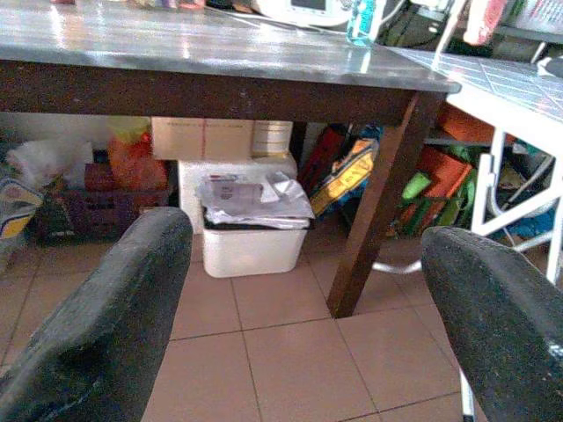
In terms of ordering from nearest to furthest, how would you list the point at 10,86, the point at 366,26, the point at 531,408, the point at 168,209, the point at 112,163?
the point at 531,408
the point at 168,209
the point at 10,86
the point at 366,26
the point at 112,163

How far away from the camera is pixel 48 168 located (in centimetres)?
100.5

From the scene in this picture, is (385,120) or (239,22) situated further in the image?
(239,22)

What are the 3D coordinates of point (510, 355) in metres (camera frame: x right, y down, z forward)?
(0.043, 0.027, 0.067)

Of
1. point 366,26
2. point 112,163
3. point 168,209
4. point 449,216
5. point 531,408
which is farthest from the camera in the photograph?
point 449,216

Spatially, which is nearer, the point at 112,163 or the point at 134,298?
the point at 134,298

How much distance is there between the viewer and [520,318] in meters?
0.066

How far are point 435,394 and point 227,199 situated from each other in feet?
2.444

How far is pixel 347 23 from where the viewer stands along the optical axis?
2.903 ft

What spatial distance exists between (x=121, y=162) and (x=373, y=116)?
760 millimetres

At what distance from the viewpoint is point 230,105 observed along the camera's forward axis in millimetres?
562

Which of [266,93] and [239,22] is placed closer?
[266,93]

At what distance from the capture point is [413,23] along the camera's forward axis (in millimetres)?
1058

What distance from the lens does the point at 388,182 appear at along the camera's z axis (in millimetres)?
756

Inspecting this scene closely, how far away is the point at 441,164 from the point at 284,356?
78.4 cm

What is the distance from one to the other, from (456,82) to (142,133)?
82.7 centimetres

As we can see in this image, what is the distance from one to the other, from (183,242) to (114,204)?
111.2 centimetres

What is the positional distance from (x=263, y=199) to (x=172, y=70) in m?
0.563

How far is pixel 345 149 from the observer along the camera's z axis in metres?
1.395

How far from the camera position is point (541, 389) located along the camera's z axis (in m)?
0.062

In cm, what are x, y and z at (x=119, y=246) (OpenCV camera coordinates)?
(-3.5, 0.8, 7.6)

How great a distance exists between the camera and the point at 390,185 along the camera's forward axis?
0.763m

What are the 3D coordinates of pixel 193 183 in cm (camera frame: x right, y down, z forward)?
(-27.9, -8.5, 109.3)
